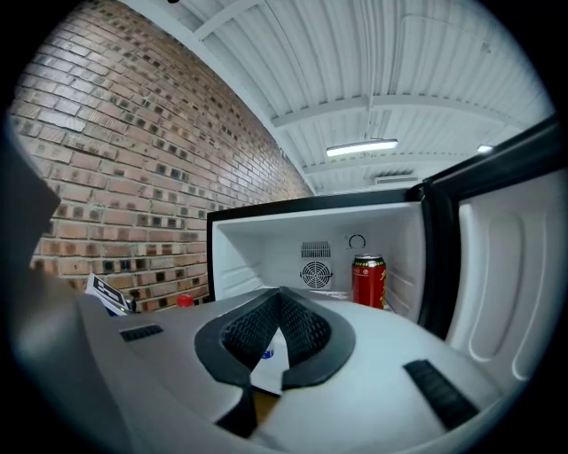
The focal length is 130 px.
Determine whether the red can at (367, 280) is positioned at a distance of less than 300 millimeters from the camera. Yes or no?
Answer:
Yes.
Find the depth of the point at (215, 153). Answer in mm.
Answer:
725 millimeters.
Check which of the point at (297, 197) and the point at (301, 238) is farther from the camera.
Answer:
The point at (297, 197).
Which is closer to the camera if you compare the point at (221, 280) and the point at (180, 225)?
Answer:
The point at (221, 280).
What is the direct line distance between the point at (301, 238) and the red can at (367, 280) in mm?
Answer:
229 millimeters.
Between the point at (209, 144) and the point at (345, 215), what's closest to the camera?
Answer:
The point at (345, 215).
